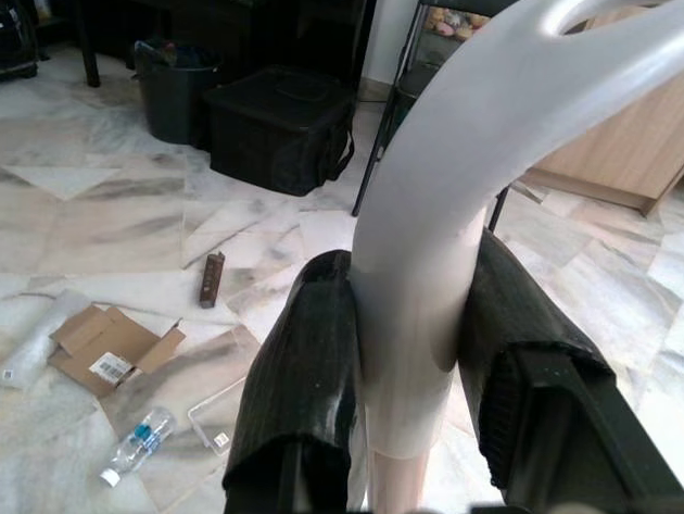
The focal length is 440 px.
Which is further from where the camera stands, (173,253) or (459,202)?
(173,253)

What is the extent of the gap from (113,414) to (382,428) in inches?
31.14

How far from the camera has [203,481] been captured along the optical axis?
0.686 meters

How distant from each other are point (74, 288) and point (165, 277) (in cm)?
18.0

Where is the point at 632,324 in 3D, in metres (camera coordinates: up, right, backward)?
(-0.182, 0.786, -1.179)

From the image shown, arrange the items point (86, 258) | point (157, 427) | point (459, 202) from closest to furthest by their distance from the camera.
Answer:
point (459, 202)
point (157, 427)
point (86, 258)

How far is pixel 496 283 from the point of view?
7.1 centimetres

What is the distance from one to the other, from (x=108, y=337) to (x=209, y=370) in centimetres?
19.7

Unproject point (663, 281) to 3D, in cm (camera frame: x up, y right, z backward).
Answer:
(-7.8, 100.6, -136.0)

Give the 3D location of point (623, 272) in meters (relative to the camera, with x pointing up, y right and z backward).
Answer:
(-0.047, 0.881, -1.361)

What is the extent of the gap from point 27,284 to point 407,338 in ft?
3.498

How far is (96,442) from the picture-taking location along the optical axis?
2.313 ft

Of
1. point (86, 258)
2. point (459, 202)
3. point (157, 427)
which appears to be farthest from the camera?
point (86, 258)

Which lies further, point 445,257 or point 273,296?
point 273,296

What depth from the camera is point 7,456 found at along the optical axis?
67.2cm

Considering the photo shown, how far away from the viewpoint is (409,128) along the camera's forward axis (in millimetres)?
64

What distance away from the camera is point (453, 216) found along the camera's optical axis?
0.200 ft

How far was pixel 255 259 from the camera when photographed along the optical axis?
3.581 feet

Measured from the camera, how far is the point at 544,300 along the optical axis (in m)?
0.072

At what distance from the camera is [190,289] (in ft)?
3.197

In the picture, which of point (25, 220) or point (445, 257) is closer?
point (445, 257)

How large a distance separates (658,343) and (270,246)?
1.042m

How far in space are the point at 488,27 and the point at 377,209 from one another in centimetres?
3.4
